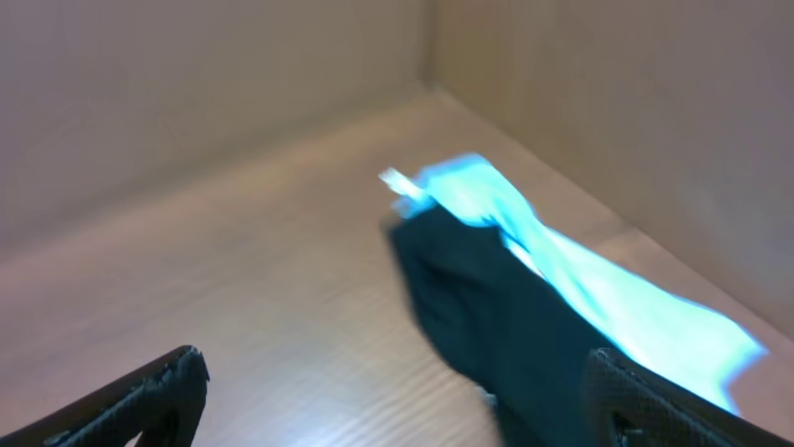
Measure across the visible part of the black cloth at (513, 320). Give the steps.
True span: about 13.4 cm
Endpoints: (451, 367), (555, 290)
Span in the image = sqrt((555 - 451)^2 + (367 - 290)^2) = 129 px
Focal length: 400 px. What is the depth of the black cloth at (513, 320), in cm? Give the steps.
Depth = focal length * true span / span in the image = 400 * 13.4 / 129 = 41.6 cm
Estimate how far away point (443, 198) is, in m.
0.494
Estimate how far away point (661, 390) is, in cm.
7.0
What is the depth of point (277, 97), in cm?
56.1
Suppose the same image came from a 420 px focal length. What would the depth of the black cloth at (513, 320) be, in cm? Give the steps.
Depth = focal length * true span / span in the image = 420 * 13.4 / 129 = 43.6 cm
